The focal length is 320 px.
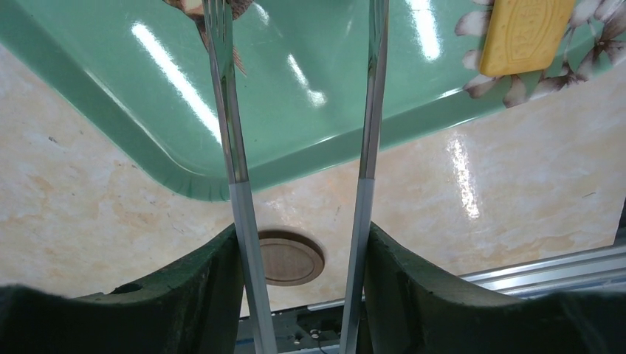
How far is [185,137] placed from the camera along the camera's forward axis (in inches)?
8.70

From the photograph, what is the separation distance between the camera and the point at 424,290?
0.070 meters

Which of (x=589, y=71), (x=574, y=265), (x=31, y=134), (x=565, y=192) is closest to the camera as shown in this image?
(x=589, y=71)

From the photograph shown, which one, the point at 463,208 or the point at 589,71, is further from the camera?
the point at 463,208

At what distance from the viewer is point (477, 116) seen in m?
0.183

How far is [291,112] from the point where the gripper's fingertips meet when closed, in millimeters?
85

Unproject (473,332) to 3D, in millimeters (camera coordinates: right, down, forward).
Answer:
(25, 24, 50)

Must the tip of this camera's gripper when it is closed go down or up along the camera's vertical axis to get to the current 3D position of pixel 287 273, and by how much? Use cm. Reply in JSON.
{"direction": "down", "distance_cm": 7.8}

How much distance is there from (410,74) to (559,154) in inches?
5.26

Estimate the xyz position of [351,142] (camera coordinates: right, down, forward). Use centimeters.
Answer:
(2.5, -2.4, 21.2)

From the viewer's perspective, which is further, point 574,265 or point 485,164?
point 574,265

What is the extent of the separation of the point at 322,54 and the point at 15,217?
0.321 metres

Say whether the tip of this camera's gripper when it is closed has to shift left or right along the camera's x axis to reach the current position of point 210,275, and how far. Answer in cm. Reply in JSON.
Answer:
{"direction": "left", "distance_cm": 2.4}

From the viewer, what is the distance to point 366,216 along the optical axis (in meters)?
0.125

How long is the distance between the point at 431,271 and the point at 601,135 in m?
0.212

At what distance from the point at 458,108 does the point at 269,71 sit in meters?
0.113

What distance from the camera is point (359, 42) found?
0.565 ft

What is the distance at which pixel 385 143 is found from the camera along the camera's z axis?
0.202 m

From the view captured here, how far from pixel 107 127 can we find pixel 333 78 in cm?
14.5

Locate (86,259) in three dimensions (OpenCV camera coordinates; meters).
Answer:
(-0.244, 0.087, 0.339)

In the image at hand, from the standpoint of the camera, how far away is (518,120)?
207 mm

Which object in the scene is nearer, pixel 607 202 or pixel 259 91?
pixel 259 91

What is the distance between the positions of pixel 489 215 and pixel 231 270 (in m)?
0.243

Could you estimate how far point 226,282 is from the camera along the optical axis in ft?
0.327

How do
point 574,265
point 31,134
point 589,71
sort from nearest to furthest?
point 589,71 → point 31,134 → point 574,265

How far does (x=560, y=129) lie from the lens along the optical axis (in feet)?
0.693

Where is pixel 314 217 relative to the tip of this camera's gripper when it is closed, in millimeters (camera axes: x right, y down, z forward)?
(5, 14, 132)
